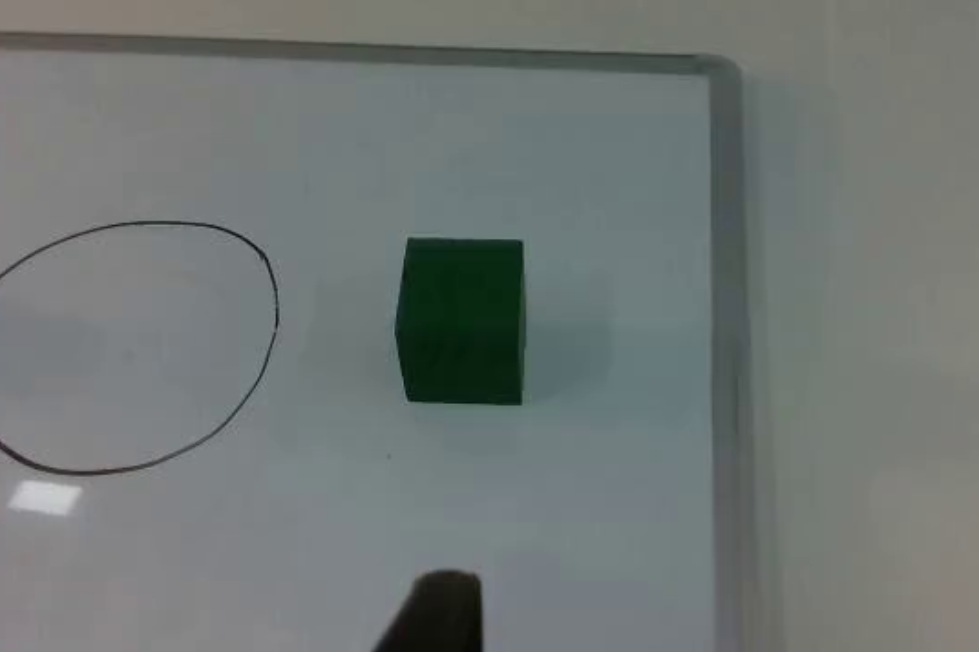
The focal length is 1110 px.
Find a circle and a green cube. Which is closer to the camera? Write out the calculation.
Circle: at (119, 344), depth ~ 49.8 cm
Green cube: at (461, 300), depth ~ 43.6 cm
Compare the depths: 43.6 < 49.8
Closer: green cube
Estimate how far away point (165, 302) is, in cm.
51.3
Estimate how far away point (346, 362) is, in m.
0.486
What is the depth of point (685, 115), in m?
0.583
